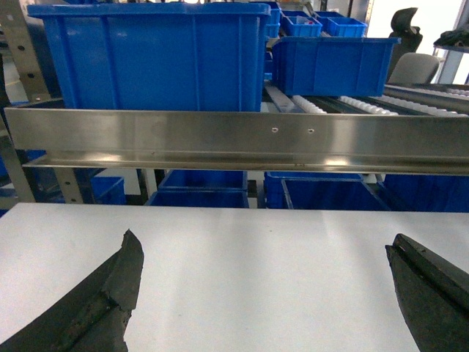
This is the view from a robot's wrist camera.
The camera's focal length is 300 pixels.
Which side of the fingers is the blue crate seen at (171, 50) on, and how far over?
110 millimetres left.
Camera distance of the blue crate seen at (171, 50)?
434 millimetres.
